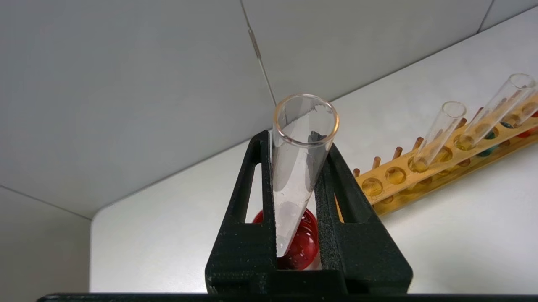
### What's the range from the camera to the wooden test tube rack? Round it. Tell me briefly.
Maybe 12in.

